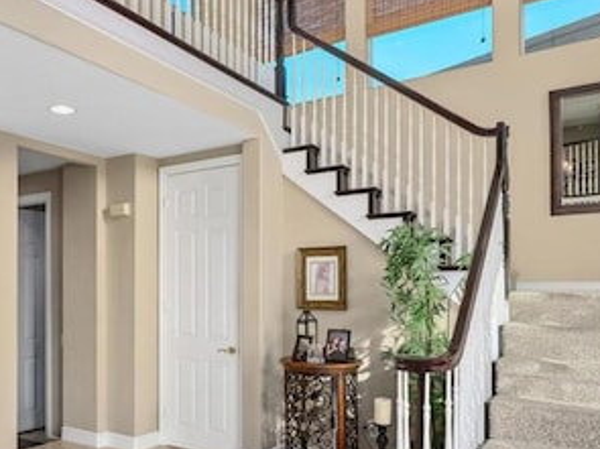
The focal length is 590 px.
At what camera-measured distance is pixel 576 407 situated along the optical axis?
316 cm

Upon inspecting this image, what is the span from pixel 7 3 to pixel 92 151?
2.42 meters

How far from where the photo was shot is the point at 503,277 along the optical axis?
157 inches

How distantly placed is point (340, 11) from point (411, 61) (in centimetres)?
92

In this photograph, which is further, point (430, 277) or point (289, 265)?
point (289, 265)

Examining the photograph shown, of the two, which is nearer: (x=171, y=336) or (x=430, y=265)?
(x=430, y=265)

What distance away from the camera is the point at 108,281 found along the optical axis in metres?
4.93

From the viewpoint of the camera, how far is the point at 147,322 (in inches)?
193

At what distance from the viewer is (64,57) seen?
2.81 metres

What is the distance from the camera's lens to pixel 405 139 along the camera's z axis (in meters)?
4.73

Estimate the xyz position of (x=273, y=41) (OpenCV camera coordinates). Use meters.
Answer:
(-0.27, -1.57, 5.15)

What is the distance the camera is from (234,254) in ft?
15.6

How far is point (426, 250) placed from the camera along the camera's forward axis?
3877 mm

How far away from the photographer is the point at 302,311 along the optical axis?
15.7 ft

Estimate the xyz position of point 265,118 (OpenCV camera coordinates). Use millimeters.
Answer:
(-308, -836, 4729)

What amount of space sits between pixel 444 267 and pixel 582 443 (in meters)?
1.38

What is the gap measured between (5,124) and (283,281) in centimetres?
246

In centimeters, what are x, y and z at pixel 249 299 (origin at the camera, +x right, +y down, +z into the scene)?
(-42, 59, 457)

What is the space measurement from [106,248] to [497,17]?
12.3ft

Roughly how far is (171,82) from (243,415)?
2.59 metres

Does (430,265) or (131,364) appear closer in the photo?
(430,265)
